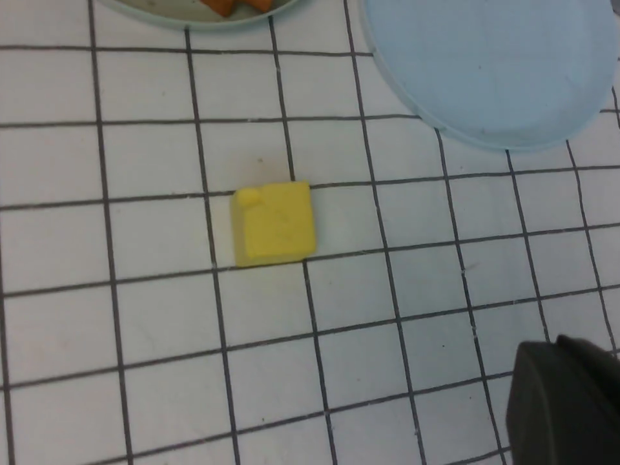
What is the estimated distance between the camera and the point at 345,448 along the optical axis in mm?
299

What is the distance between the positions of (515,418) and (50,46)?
0.291 metres

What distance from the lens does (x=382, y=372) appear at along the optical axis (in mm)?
314

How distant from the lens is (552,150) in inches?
15.16

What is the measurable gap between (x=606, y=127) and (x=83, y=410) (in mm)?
372

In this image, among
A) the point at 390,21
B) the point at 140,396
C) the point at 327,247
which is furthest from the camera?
the point at 390,21

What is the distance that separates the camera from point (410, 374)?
319mm

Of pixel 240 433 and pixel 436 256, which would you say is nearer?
pixel 240 433

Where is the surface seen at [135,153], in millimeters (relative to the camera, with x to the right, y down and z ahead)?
(-90, -41, 305)

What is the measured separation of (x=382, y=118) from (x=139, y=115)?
0.139 meters

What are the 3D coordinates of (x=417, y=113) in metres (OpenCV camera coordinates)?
(0.066, -0.073, 0.357)

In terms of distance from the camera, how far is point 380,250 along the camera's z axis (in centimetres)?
33.1

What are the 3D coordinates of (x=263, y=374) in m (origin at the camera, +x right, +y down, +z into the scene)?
(-0.024, 0.072, 0.296)

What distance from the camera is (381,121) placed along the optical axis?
35.2 centimetres

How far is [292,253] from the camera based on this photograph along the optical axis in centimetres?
28.1

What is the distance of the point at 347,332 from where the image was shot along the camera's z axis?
0.314 m

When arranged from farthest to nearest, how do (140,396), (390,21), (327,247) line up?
(390,21) > (327,247) > (140,396)

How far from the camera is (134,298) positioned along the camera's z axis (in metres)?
0.287

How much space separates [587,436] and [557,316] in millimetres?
290

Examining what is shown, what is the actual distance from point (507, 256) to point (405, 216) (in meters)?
0.071

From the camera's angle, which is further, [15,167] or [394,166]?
[394,166]

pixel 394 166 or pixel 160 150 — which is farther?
pixel 394 166

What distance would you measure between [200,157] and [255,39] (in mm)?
80
